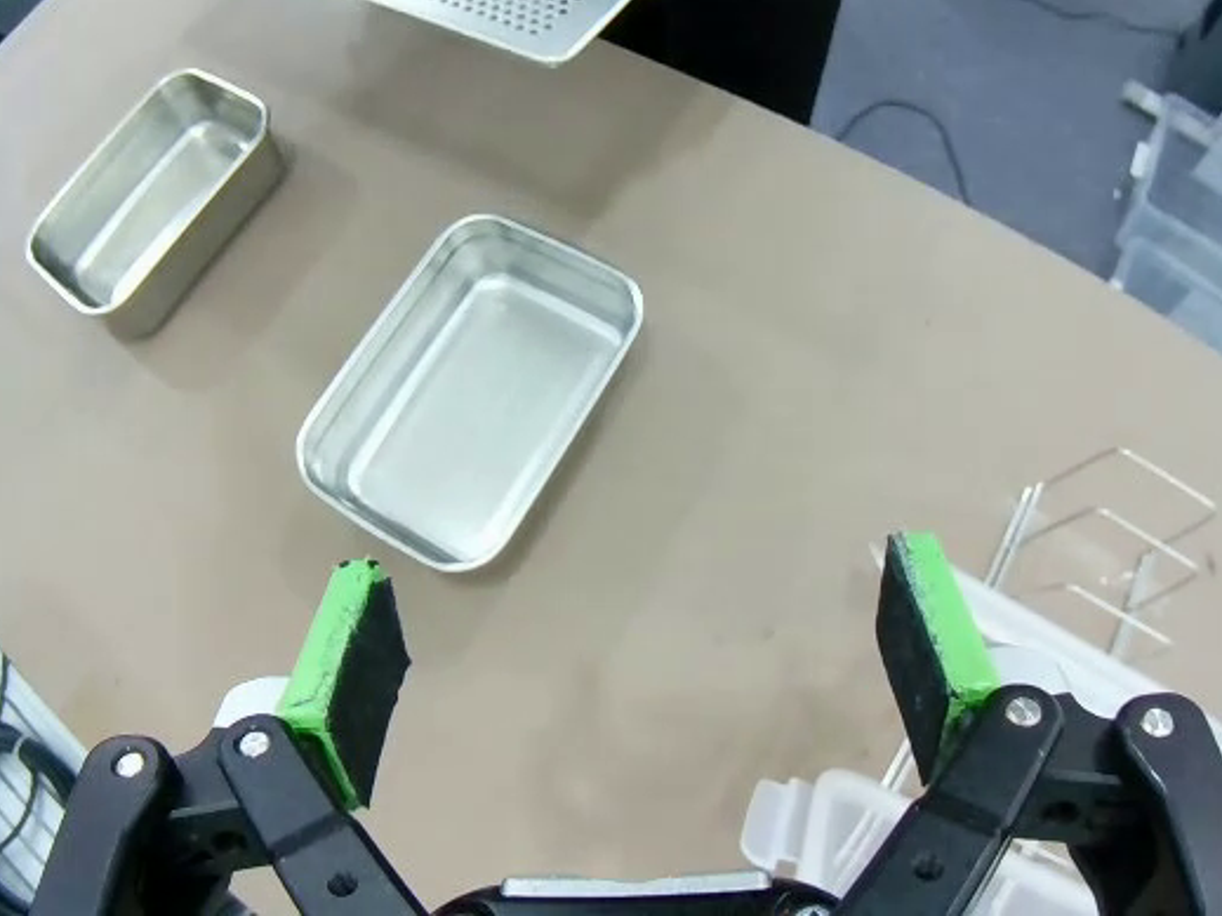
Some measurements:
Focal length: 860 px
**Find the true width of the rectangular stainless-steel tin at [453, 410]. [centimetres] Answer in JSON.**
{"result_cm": 12.8}

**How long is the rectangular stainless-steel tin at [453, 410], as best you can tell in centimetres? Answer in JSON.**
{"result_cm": 19.3}

